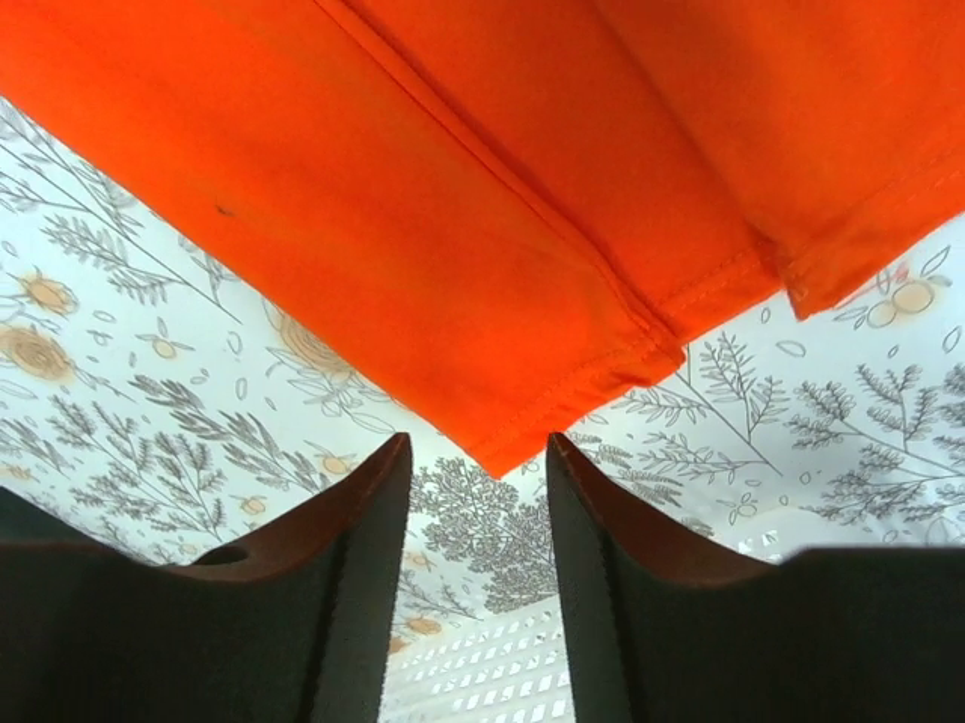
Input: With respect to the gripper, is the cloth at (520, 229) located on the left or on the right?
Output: right
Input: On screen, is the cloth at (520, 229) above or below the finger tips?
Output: above
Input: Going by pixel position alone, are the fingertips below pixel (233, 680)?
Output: no
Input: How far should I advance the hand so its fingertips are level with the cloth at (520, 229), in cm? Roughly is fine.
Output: 8 centimetres
